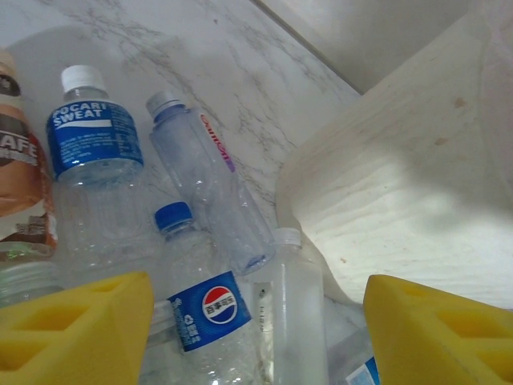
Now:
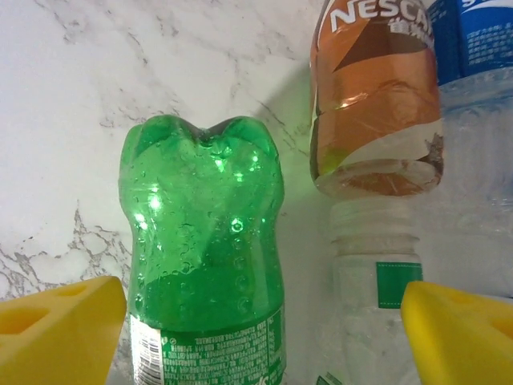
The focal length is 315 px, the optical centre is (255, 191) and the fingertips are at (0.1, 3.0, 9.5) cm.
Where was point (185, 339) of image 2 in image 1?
out of view
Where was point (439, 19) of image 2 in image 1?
[49, 132]
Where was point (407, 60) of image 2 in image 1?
out of view
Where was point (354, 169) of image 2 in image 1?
out of view
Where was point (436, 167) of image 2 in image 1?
[29, 241]
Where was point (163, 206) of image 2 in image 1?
out of view
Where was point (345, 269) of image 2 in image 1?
out of view
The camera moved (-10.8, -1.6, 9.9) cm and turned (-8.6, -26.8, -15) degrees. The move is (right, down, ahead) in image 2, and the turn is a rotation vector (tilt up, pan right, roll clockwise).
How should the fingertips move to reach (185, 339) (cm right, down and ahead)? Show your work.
Same point in image 1: out of view, so can't triangulate
Estimated depth ~ 8.3 cm
Right of the camera = (x - centre x) * depth / focal length = (185 - 255) * 8.3 / 315 = -1.8 cm
Down from the camera = (y - centre y) * depth / focal length = (339 - 191) * 8.3 / 315 = 3.9 cm
Offset = (right, down, depth) - fingertips = (-1.8, 3.9, 8.3) - (0.1, 3.0, 9.5) = (-1.9, 0.9, -1.2) cm
If I closed now, would that point be between the fingertips? yes
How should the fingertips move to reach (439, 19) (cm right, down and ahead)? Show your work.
Same point in image 1: (49, 132)
Lens distortion: small
Without the rotation = (49, 132) rotated by (8.6, 26.8, 15) degrees = (238, 66)
Shift in x = 238 - 439 = -201 px
Pixels from centre = 238 - 255 = -17 px
Depth = (focal length * move right - pixels from centre * move ahead) / shift = (315 * (-10.8) - (-17) * 9.9) / (-201) = (-3402 - (-168.3)) / (-201) = -3233.7 / (-201) = 16.1 cm
Right of the camera ~ 9.6 cm
Down from the camera ~ -8.9 cm
Offset = (right, down, depth) - fingertips = (9.6, -8.9, 16.1) - (0.1, 3.0, 9.5) = (9.5, -11.9, 6.6) cm
If I closed now, would that point be between the fingertips? no
